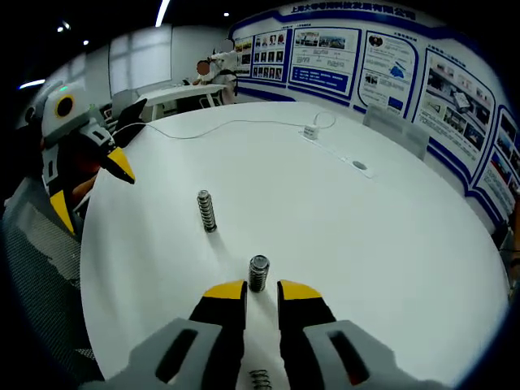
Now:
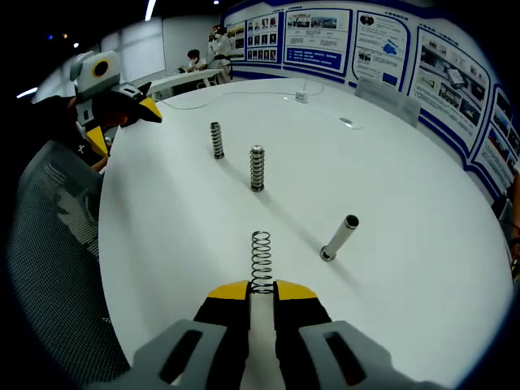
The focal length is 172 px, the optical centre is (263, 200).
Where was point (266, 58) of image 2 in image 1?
[272, 76]
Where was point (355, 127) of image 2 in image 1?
[369, 175]
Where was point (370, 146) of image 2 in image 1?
[387, 204]
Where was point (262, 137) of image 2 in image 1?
[266, 198]
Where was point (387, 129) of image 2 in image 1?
[400, 171]
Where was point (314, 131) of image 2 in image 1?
[326, 186]
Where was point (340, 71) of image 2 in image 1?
[346, 93]
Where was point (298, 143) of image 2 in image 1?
[309, 208]
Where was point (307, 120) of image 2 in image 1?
[318, 168]
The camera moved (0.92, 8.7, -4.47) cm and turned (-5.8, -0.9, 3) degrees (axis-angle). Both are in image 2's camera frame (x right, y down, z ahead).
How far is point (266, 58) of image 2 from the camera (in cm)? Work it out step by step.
Match in image 1: (272, 76)
Lens distortion: too large to triangulate
Depth ≈ 237.8 cm
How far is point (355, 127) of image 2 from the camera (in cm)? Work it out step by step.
Match in image 1: (369, 175)
Lens distortion: too large to triangulate
Depth ≈ 38.2 cm
